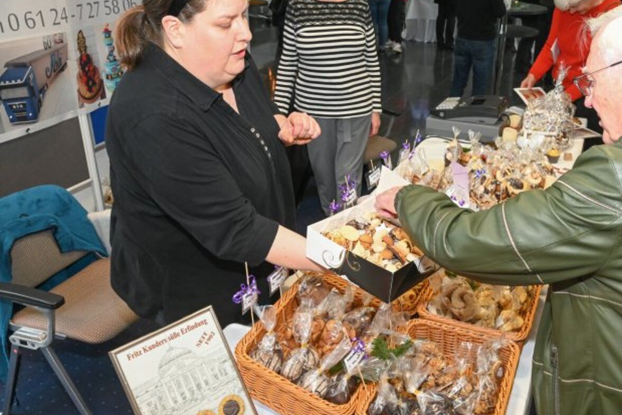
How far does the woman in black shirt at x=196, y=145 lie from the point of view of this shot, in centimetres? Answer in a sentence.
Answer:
I'd say 179 cm.
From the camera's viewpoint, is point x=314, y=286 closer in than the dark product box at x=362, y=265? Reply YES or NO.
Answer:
NO
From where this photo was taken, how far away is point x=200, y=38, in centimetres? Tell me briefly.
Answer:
Approximately 181 cm.
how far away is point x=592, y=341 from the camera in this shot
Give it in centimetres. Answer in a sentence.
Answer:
I'd estimate 153 cm.
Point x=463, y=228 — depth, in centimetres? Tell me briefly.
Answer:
151 cm.
